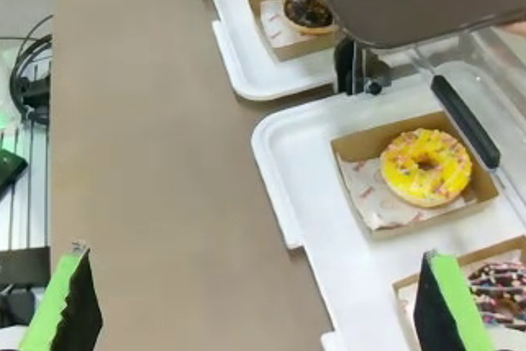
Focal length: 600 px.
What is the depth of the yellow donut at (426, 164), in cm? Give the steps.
Actual size: about 9.4 cm
Opposite edges: (382, 168), (471, 168)
Apparent size = 471 - 382 = 89 px
Distance from the camera = focal length * actual size / apparent size = 600 * 9.4 / 89 = 63.4 cm
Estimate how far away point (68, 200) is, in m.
0.686
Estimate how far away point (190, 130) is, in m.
0.736
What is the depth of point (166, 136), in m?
0.733
